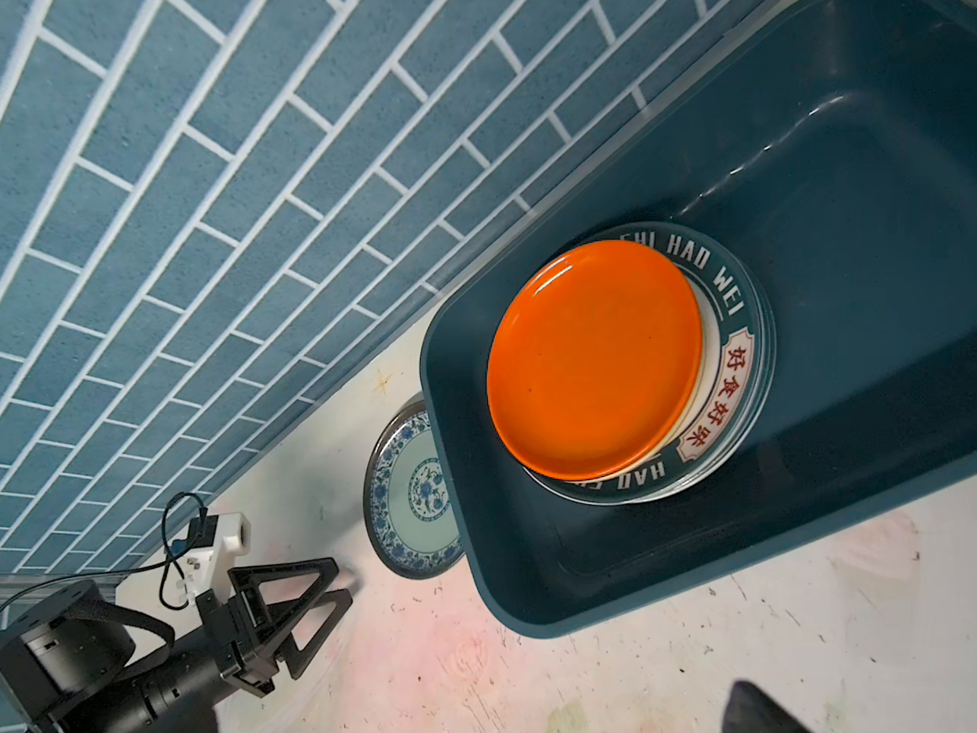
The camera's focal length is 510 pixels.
Should a person facing the camera turn left to look at the dark blue plastic bin located at (943, 203)?
a) yes
b) no
a) yes
With the least rotation, the arm should get the dark blue plastic bin located at (943, 203) off the edge of the image. Should the camera yaw right or left?
a) left
b) right
a) left
